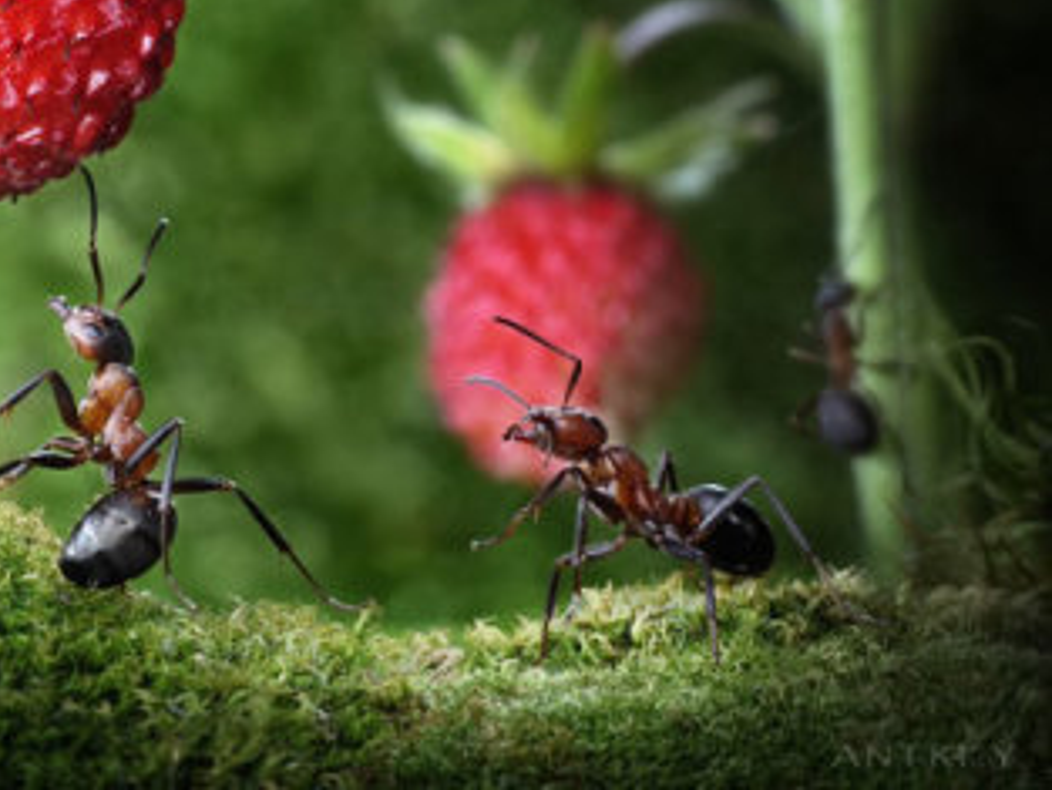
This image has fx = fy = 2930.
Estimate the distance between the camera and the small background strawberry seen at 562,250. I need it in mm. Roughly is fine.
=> 98
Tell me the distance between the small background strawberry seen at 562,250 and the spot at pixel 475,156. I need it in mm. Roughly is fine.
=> 6
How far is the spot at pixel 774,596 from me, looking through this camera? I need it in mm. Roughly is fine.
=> 69
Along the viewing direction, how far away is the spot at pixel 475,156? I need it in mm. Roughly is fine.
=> 103
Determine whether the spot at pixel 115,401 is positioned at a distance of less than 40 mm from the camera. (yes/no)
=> No.
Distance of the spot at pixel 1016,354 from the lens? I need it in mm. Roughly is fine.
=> 78
